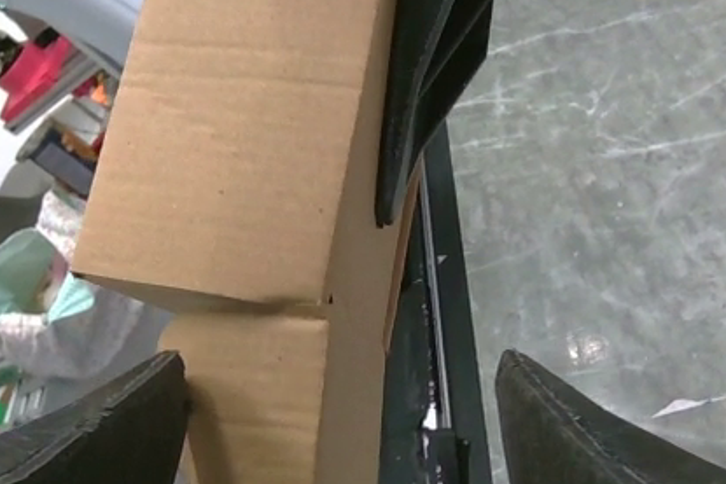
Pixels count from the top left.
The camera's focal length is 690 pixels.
gripper lateral delta to the box @ 256,95: Left 20 mm.
end effector to the box @ 256,95 axial: 51 mm.
